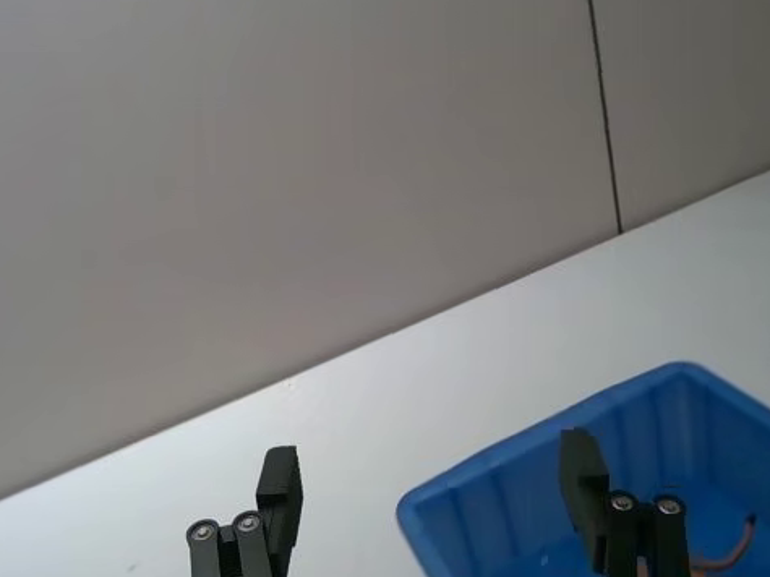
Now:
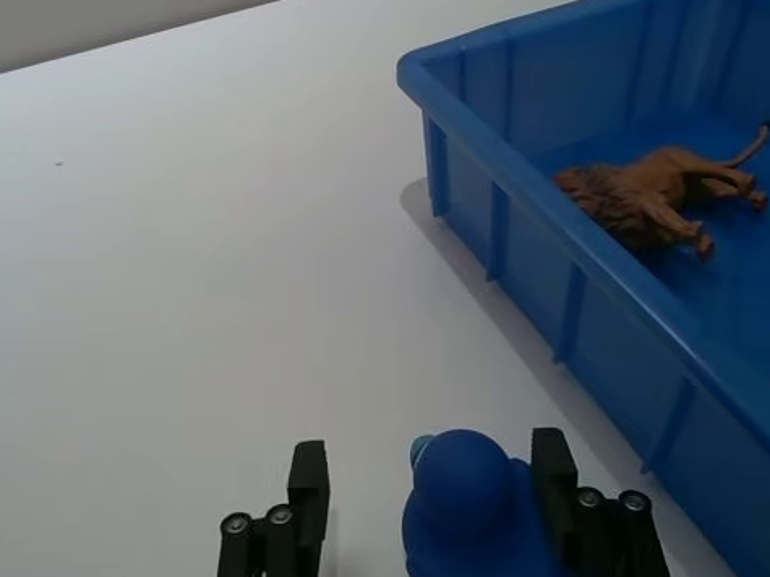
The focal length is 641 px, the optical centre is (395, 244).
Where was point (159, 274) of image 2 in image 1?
out of view
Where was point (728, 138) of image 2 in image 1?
[727, 515]
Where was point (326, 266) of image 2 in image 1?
out of view
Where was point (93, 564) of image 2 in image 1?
out of view
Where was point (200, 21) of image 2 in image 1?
[263, 388]
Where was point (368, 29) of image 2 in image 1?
[403, 391]
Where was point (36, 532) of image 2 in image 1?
out of view
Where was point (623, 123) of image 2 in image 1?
hidden
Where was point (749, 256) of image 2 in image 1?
out of view
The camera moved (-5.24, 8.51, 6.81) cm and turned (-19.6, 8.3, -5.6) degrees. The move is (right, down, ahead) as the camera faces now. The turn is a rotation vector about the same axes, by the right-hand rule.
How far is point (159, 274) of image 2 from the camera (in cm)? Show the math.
Match in image 1: out of view, so can't triangulate
Depth ≈ 27.5 cm
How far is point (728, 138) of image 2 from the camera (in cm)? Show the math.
Match in image 1: (727, 515)
Lens distortion: small
Without the rotation = (727, 515) rotated by (19.6, -8.3, 5.6) degrees = (581, 295)
Shift in y = 295 - 138 = 157 px
Pixels from centre = 295 - 244 = 51 px
Depth = (focal length × move down - pixels from centre × move ahead) / shift = (641 × 8.51 - 51 × 6.81) / 157 = (5454.91 - 347.31) / 157 = 5107.6 / 157 = 32.5 cm
